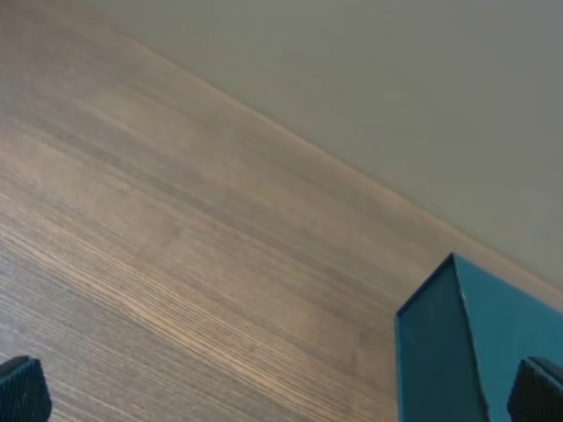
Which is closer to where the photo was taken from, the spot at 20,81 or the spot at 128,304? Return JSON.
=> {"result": "spot at 128,304"}
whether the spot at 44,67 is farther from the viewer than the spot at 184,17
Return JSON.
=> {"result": false}
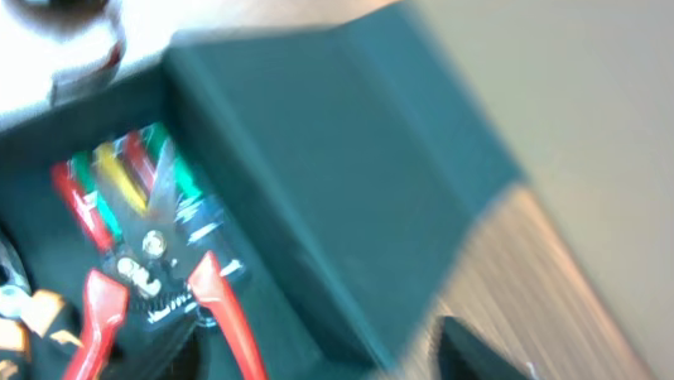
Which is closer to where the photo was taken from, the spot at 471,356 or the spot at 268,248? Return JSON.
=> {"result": "spot at 471,356"}
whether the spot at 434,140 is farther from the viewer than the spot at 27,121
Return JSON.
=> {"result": true}
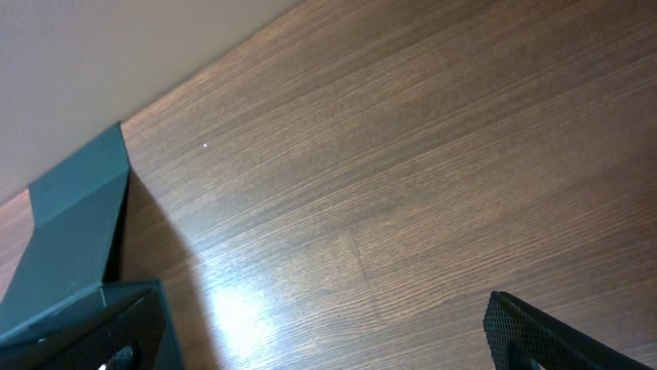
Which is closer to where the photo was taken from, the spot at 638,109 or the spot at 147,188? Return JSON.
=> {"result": "spot at 638,109"}
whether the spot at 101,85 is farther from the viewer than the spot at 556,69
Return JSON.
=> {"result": true}
